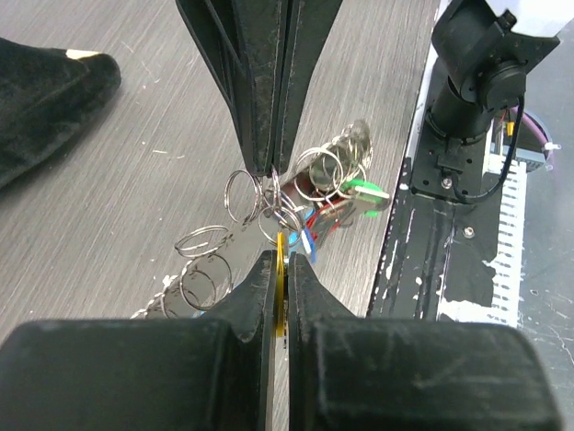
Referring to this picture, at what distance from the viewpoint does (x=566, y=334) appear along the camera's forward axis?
0.318 m

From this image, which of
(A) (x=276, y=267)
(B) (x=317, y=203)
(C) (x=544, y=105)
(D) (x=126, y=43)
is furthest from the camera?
(D) (x=126, y=43)

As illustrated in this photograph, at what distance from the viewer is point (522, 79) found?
0.290 m

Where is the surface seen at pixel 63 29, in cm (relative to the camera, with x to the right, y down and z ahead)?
(-31.7, -26.4, 50.7)

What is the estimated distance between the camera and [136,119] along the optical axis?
436mm

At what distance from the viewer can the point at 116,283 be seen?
0.352 meters

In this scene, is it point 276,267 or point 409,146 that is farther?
point 409,146

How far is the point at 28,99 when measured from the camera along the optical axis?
1.153ft

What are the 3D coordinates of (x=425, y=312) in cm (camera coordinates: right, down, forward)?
(12.8, 8.9, 33.1)

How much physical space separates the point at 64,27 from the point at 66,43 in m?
0.035

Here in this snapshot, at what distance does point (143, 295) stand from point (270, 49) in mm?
302

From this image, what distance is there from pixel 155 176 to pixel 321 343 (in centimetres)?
39.9

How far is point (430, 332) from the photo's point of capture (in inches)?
1.35

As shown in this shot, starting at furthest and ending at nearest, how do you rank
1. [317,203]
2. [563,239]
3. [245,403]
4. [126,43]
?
[126,43]
[563,239]
[317,203]
[245,403]

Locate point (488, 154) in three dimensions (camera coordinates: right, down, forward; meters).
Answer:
(0.225, -0.068, 0.401)

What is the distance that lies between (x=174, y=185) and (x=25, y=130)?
0.504 feet

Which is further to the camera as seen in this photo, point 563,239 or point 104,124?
point 104,124

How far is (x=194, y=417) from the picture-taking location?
0.103 feet

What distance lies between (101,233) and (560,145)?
51.0 centimetres

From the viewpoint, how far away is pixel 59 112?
378mm

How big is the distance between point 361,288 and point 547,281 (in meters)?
0.176

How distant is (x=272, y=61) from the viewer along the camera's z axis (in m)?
0.109

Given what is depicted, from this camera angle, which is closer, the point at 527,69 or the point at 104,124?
the point at 527,69
